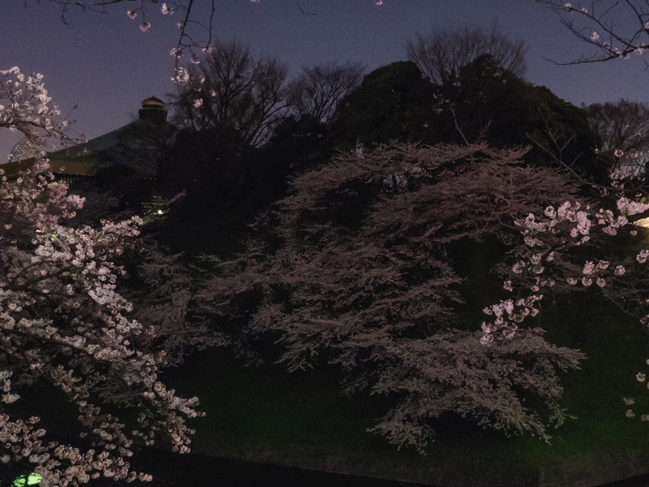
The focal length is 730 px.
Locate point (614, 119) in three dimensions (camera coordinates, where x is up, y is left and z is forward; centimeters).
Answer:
(739, -1732, 4278)

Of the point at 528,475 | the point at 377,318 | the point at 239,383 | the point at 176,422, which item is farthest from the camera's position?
the point at 239,383

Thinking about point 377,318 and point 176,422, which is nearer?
point 176,422

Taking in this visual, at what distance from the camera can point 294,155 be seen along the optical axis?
2615 cm

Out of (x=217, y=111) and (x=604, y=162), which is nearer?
(x=604, y=162)

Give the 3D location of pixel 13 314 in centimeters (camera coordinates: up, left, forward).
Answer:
(-101, 437, 1044)

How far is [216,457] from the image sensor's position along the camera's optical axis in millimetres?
18004

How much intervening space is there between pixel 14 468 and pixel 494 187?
13550 millimetres

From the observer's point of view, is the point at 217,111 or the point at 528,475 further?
the point at 217,111

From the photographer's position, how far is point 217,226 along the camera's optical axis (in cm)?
2577

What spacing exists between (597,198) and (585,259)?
91.1 inches

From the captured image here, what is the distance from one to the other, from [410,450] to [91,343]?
727 centimetres

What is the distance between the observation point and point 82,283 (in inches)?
388

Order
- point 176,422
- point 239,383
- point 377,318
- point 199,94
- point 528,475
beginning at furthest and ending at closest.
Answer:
point 199,94 > point 239,383 > point 377,318 > point 528,475 > point 176,422

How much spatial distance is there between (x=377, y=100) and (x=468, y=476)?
11792 mm

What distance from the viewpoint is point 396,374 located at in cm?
1604

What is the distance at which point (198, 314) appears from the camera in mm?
22331

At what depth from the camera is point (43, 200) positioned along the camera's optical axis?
2782 cm

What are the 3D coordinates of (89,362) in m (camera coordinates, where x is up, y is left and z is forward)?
(-1.93, 3.80, 11.93)

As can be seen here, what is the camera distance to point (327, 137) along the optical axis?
79.2 feet

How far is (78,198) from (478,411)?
30.8 ft

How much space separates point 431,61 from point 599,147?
7.08 meters

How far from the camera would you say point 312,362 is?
1962 cm
